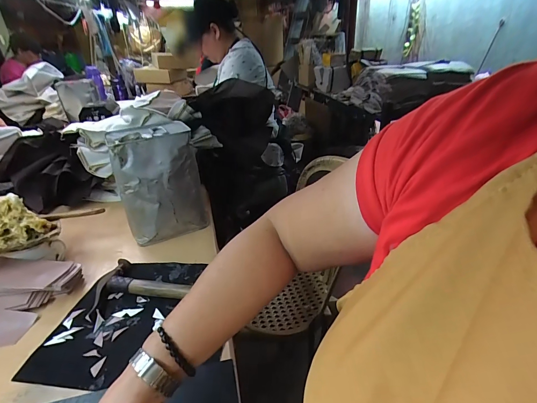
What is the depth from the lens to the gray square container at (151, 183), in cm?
64.7
